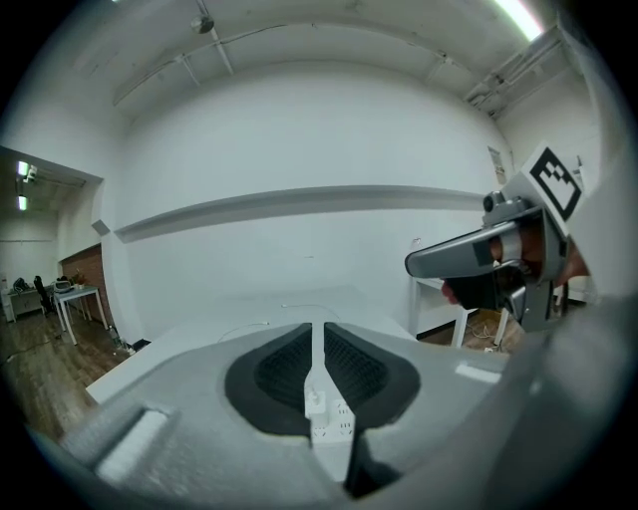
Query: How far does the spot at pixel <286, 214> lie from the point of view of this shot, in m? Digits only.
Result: 1.168
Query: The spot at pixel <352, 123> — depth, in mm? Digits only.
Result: 1000
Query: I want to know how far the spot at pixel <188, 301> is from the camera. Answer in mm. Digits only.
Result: 1159
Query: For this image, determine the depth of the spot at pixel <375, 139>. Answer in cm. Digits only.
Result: 101.2
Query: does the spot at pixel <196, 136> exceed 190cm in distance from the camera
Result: No
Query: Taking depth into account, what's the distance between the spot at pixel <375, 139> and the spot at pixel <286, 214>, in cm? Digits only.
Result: 95.7
